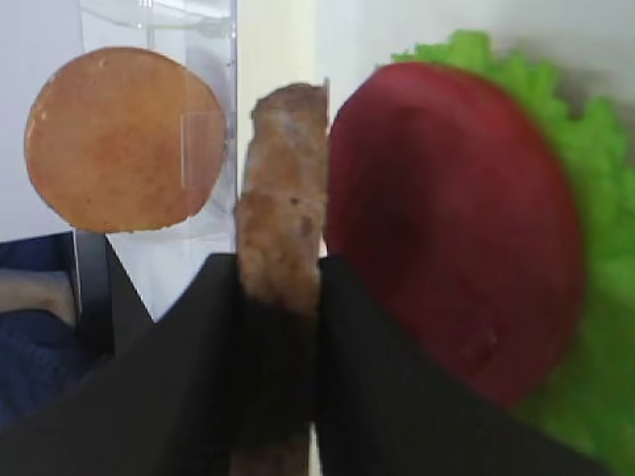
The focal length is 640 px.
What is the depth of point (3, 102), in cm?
69.4
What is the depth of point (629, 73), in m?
0.130
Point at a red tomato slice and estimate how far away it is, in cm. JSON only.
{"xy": [455, 218], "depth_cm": 13.8}
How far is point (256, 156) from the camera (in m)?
0.110
